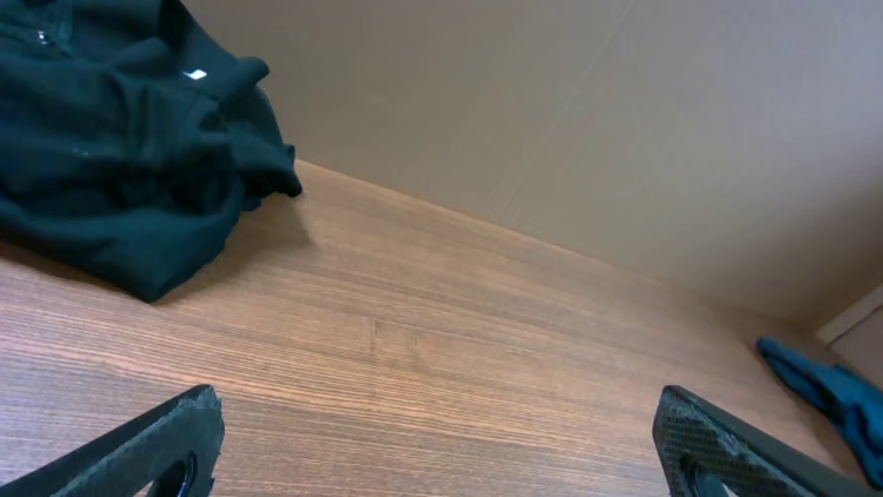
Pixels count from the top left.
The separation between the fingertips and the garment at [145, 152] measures 30.0 centimetres.
